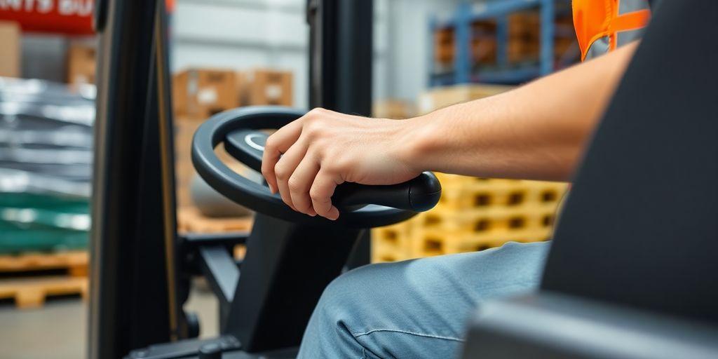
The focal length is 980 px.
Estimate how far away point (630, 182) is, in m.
0.74
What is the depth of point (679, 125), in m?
0.73
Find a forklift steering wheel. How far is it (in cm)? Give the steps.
Pixel: (269, 203)
Endpoints: (193, 141), (430, 207)
Apparent span = √((430 − 193)² + (207 − 141)²) = 246 px
Actual span ≈ 31.0 cm
Distance from the camera = focal length × actual span / apparent span = 980 × 31.0 / 246 = 123.5 cm
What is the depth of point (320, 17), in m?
1.77
